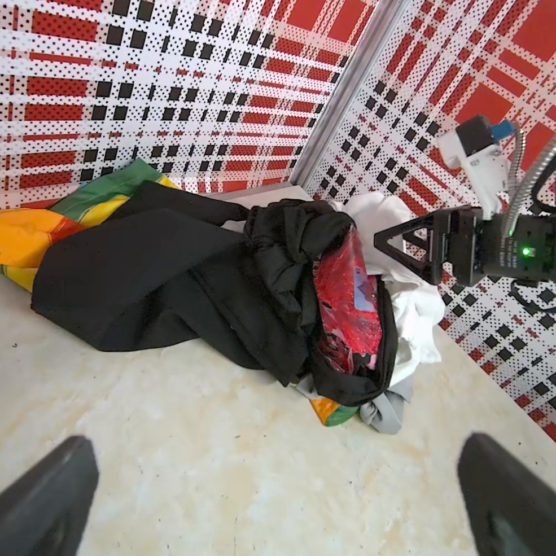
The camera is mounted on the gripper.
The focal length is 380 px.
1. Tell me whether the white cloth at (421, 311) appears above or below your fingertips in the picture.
above
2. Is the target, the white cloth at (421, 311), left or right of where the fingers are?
right
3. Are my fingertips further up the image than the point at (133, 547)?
yes
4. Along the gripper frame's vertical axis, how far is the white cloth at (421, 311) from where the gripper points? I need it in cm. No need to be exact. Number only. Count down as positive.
20
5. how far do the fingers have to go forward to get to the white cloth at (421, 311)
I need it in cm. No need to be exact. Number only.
32
